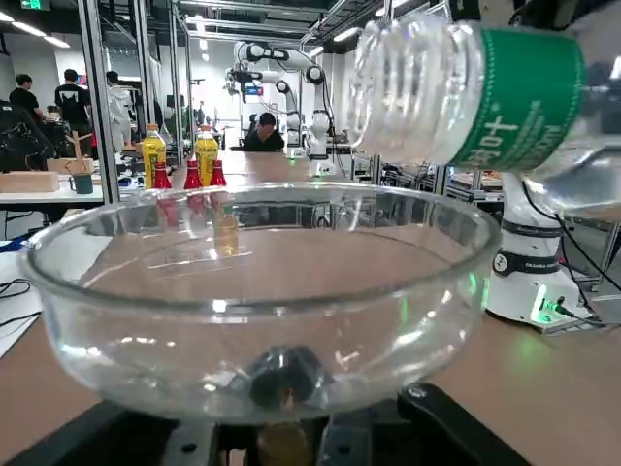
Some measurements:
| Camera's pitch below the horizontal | 17° |
